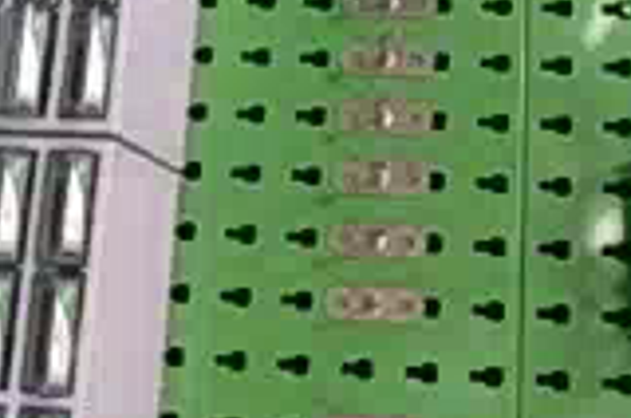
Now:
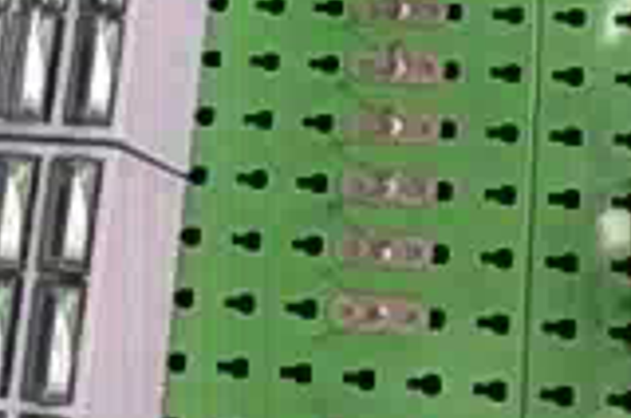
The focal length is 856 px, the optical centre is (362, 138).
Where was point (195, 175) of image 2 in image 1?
[189, 170]
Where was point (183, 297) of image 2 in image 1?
[179, 292]
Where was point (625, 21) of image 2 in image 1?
[611, 10]
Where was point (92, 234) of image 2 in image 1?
[90, 227]
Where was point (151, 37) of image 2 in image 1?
[144, 34]
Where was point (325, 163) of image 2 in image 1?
[318, 156]
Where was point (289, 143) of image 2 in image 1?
[282, 137]
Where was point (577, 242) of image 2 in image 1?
[569, 228]
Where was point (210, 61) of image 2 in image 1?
[202, 57]
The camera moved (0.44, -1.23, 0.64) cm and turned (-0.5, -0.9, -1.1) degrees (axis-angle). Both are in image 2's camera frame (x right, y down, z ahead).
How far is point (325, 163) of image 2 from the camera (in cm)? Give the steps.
Match in image 1: (318, 156)
Lens distortion: small
With the camera's turn undone = (318, 156) rotated by (0.5, 0.9, 1.1) degrees = (331, 148)
Parallax in y = 148 − 163 = -15 px
Pixels from centre = 148 − 138 = 10 px
Depth = (focal length × move down − pixels from centre × move ahead) ÷ parallax = (856 × (-1.23) − 10 × 0.64) ÷ (-15) = (-1052.88 − 6.4) ÷ (-15) = -1059.28 ÷ (-15) = 70.6 cm
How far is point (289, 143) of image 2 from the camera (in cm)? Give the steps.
Match in image 1: (282, 137)
Lens distortion: small
With the camera's turn undone = (282, 137) rotated by (0.5, 0.9, 1.1) degrees = (296, 128)
Parallax in y = 128 − 143 = -15 px
Pixels from centre = 128 − 138 = -10 px
Depth = (focal length × move down − pixels from centre × move ahead) ÷ parallax = (856 × (-1.23) − (-10) × 0.64) ÷ (-15) = (-1052.88 − (-6.4)) ÷ (-15) = -1046.48 ÷ (-15) = 69.8 cm
